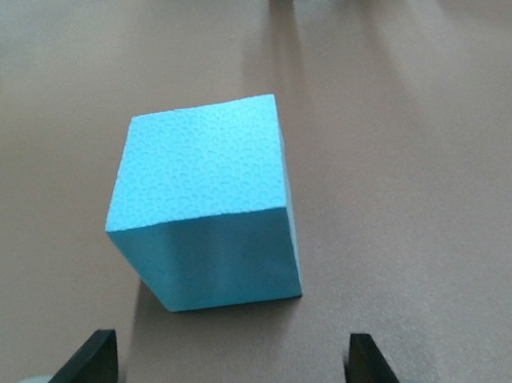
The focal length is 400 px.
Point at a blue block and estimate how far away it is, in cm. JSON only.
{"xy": [200, 220], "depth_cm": 12.9}
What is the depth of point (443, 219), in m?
0.186
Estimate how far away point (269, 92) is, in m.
0.265
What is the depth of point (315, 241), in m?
0.189
